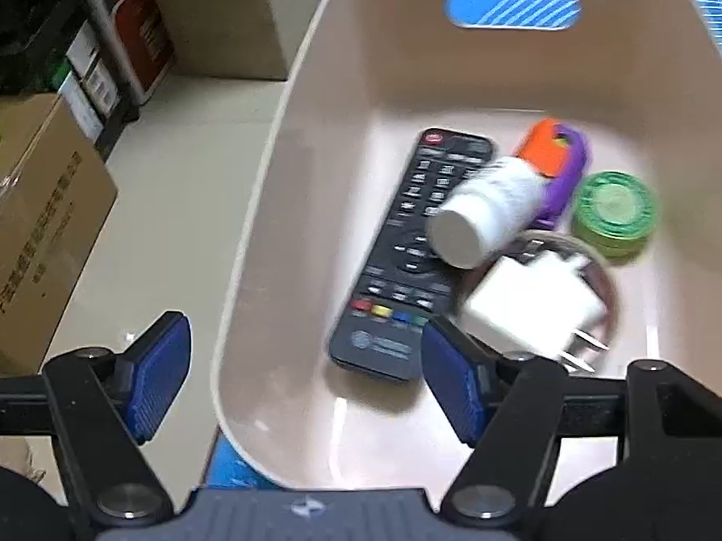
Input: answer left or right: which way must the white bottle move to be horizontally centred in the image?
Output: Left.
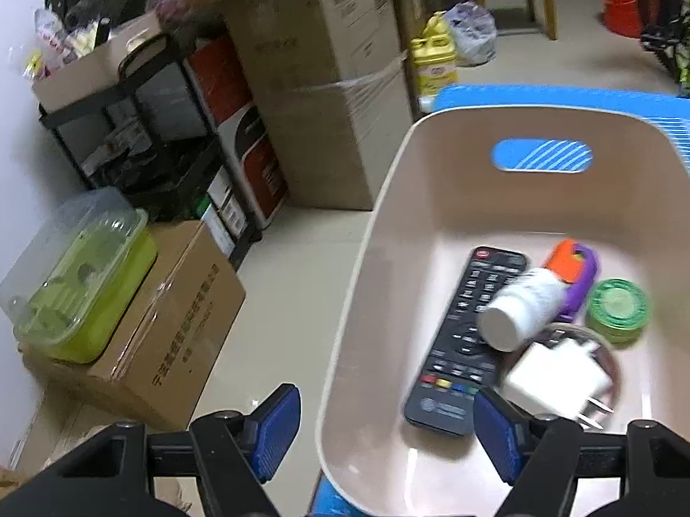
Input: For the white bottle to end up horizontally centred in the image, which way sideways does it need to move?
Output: Left.
